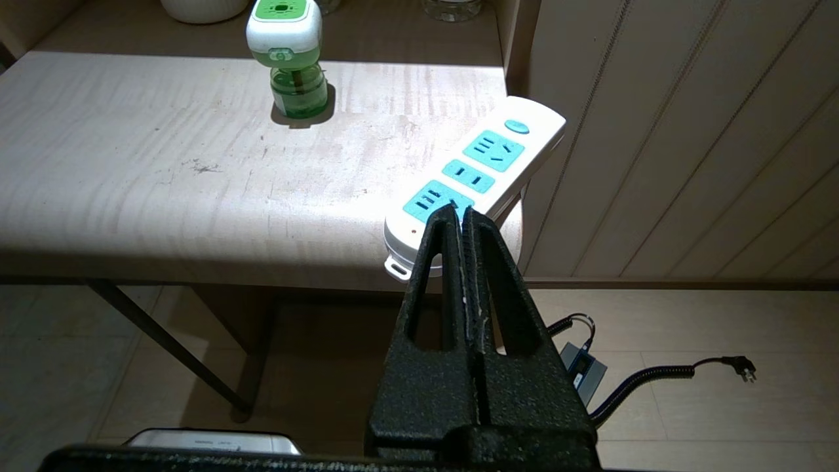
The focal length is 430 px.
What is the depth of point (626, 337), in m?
1.034
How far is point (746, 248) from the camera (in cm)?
98.8
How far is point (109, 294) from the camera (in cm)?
50.6
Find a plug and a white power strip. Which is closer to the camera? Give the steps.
Plug: at (744, 368), depth ≈ 99.3 cm
White power strip: at (479, 174), depth ≈ 27.1 cm
Comparison: 27.1 < 99.3
Answer: white power strip
